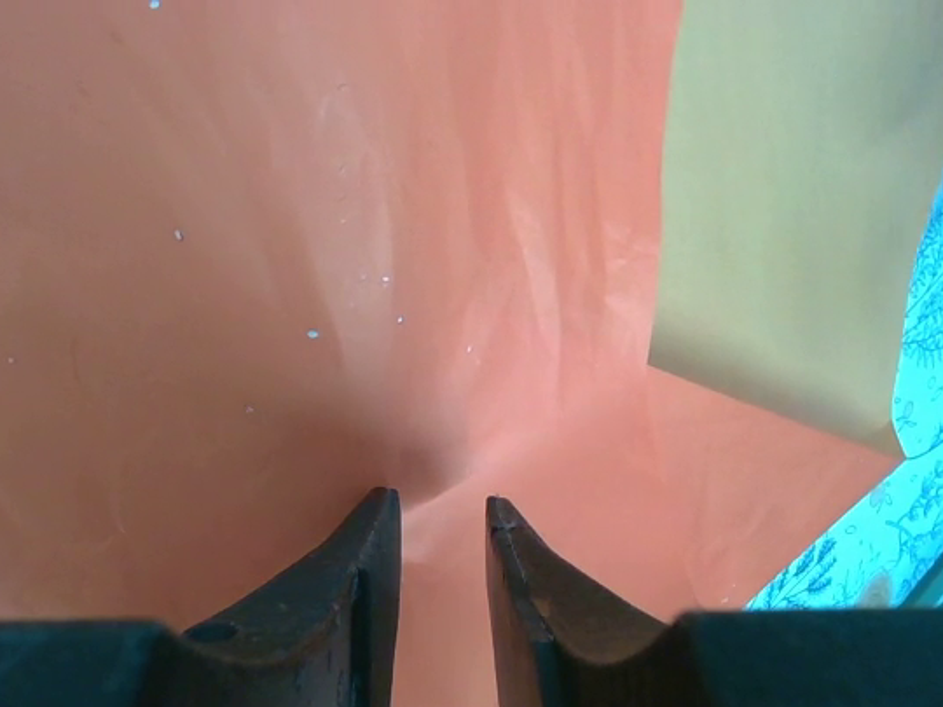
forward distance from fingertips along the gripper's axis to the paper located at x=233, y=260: 3.1 centimeters.
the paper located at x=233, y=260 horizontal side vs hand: Left.
